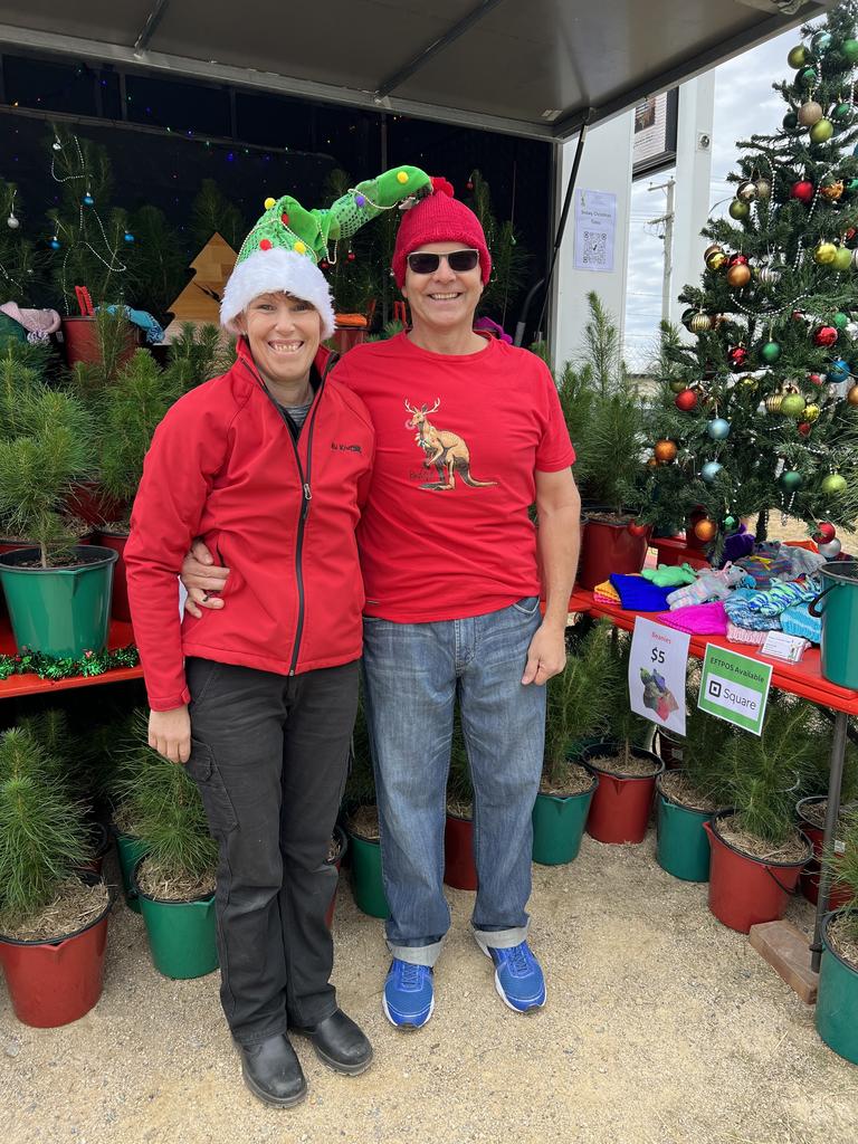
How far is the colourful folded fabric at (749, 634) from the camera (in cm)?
225.4
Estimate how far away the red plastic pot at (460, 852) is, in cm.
248.8
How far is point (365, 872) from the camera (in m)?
2.357
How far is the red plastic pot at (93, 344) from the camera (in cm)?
256.1
